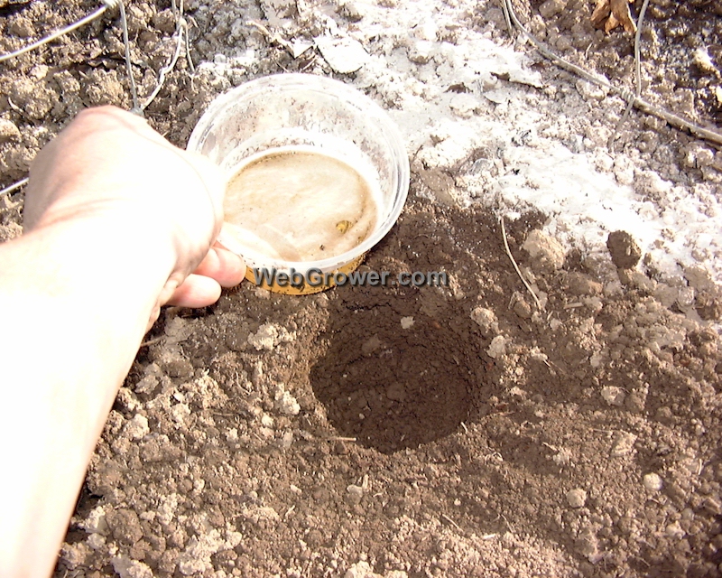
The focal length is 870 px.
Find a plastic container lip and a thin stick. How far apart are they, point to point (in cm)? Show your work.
Plastic container lip: at (347, 100), depth ≈ 48.0 cm
Thin stick: at (516, 265), depth ≈ 46.8 cm
Gap across the image ≈ 12.8 cm
Depth gap = 48.0 - 46.8 = 1.2 cm
Total distance = √(gap across the image² + depth gap²) = √(12.8² + 1.2²) = 12.9 cm
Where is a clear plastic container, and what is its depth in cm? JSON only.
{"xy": [307, 130], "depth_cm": 49.6}
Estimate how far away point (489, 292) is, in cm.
46.5
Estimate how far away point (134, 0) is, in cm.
50.8
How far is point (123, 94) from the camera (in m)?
0.496
